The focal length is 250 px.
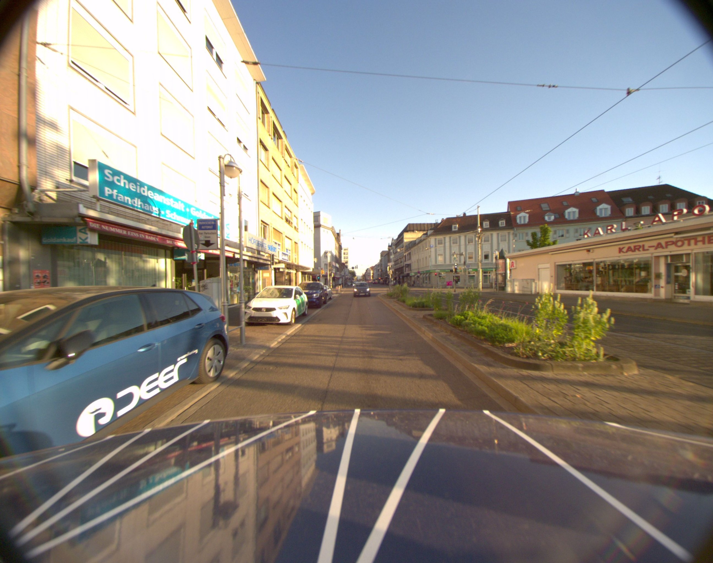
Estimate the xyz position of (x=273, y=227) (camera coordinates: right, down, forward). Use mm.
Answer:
(-7351, -4901, 21770)

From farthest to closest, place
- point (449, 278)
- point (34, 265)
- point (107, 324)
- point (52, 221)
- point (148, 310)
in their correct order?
point (449, 278) → point (34, 265) → point (52, 221) → point (148, 310) → point (107, 324)

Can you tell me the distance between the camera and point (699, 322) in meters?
8.82

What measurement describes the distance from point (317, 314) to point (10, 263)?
9.76 meters

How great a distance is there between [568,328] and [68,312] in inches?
284

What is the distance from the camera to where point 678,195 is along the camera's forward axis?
41041mm

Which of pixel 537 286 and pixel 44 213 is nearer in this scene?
pixel 44 213

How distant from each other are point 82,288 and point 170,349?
261 inches

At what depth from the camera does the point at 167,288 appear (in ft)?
32.0

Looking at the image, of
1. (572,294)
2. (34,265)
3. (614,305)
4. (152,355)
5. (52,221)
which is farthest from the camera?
(572,294)

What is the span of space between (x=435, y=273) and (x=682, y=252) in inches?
1617

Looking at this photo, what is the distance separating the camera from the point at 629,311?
11.6 meters

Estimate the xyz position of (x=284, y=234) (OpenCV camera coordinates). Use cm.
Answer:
(-733, -491, 2491)

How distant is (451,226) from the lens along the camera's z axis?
5337cm

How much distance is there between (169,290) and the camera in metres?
9.73

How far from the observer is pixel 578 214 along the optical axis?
144ft

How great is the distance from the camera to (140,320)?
2.93m

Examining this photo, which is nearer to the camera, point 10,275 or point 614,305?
point 10,275

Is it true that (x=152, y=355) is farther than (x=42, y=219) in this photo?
No

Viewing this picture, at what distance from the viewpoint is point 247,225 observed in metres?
17.2

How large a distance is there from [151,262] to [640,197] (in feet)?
220

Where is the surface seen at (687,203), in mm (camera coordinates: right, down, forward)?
(51470, -12578, 39123)

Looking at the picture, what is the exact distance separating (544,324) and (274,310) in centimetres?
763
